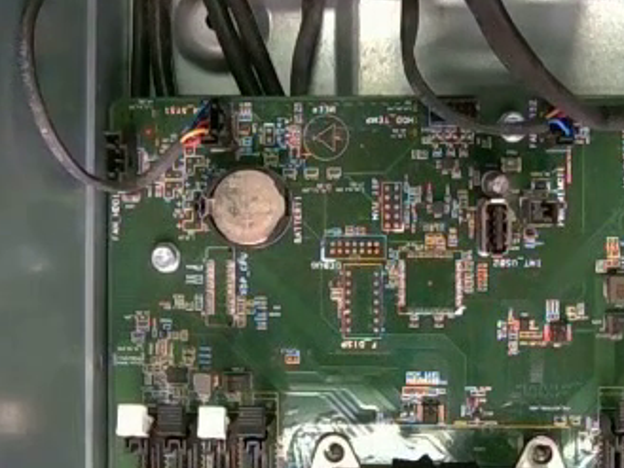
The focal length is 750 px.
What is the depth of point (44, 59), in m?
0.17
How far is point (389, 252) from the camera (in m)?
0.20
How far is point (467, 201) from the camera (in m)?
0.20
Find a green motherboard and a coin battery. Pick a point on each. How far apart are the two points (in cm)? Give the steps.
Green motherboard: pixel (410, 306), depth ~ 20.4 cm
Coin battery: pixel (243, 207), depth ~ 19.9 cm
Offset across the image ~ 5.2 cm
Depth offset = 20.4 - 19.9 = 0.5 cm
Straight-line distance = sqrt(offset across the image**2 + depth offset**2) = sqrt(5.2**2 + 0.5**2) = 5.2 cm
